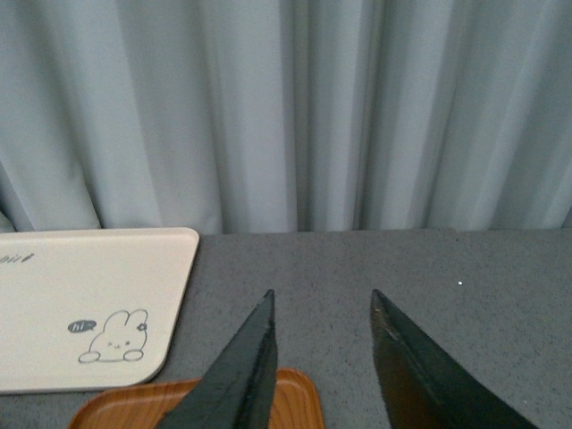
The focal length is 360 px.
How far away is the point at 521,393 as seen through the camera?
13.24 inches

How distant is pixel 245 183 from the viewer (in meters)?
0.54

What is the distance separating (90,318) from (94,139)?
0.24m

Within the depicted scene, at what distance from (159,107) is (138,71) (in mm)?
47

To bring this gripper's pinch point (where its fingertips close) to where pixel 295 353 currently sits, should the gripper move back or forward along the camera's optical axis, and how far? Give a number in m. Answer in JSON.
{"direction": "forward", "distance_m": 0.277}

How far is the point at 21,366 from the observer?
1.204ft

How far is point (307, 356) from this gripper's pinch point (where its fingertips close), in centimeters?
30.1

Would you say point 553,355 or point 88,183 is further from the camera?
point 88,183

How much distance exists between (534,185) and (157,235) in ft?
2.01

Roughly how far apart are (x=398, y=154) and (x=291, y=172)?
16.1cm

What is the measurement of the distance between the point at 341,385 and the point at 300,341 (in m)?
0.07

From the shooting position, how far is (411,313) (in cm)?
42.3

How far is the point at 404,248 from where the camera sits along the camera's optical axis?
536 millimetres

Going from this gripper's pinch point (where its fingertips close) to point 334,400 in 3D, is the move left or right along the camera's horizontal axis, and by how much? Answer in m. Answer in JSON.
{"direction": "right", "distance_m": 0.037}

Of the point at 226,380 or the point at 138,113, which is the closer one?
the point at 226,380

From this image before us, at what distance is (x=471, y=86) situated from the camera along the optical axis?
0.50 metres

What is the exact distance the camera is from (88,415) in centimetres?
31.8

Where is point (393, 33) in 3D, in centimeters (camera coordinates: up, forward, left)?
(24.1, 46.1, -14.0)

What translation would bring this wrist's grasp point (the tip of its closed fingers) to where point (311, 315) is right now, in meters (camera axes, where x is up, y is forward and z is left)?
(-0.092, 0.323, -0.022)

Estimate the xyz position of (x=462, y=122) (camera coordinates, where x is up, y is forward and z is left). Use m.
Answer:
(0.142, 0.524, -0.261)

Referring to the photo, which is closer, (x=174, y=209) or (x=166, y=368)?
(x=166, y=368)

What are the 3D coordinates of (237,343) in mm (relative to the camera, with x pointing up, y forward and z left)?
(-27, 77, 11)

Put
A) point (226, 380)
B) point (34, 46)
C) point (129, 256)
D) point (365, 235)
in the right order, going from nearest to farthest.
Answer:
point (226, 380), point (34, 46), point (129, 256), point (365, 235)

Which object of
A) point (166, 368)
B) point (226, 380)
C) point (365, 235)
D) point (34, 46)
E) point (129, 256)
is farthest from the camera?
point (365, 235)

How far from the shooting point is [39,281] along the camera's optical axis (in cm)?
47.7

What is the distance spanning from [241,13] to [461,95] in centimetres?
32.2

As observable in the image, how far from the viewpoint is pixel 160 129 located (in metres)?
0.47
